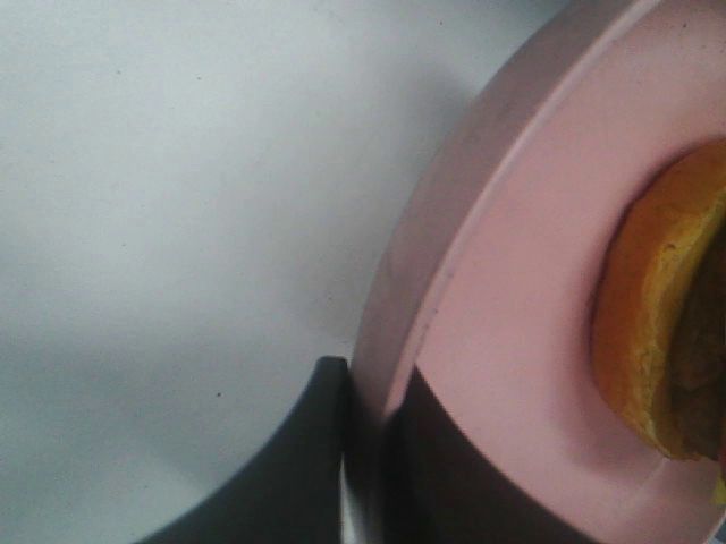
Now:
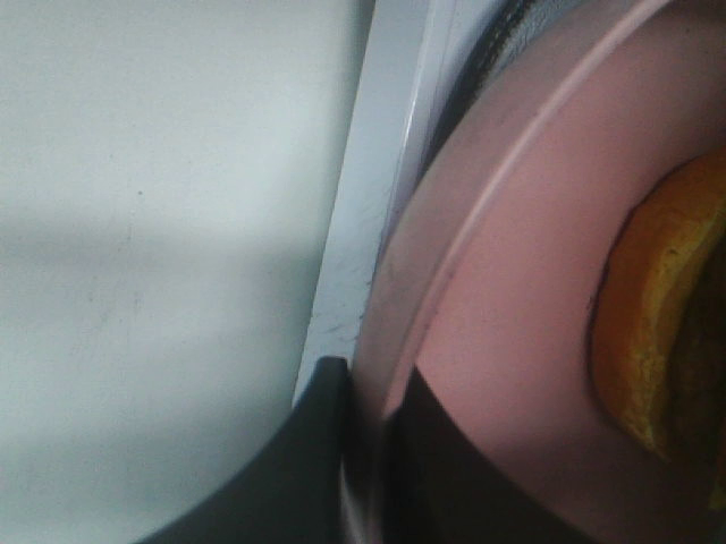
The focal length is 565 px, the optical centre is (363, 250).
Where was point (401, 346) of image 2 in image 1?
moved
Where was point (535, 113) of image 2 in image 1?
moved
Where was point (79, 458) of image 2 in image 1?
hidden
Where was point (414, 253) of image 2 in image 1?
moved
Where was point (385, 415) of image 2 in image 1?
on the gripper
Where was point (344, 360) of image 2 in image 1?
on the gripper
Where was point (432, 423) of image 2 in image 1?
on the gripper
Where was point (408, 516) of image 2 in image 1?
on the gripper
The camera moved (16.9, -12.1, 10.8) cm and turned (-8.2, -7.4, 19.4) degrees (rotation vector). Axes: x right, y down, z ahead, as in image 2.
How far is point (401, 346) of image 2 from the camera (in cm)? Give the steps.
In image 1: it moved, so can't triangulate
Depth by eye ≈ 8.8 cm
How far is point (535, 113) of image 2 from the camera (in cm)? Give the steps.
In image 1: it moved, so can't triangulate
Depth by eye ≈ 8.2 cm
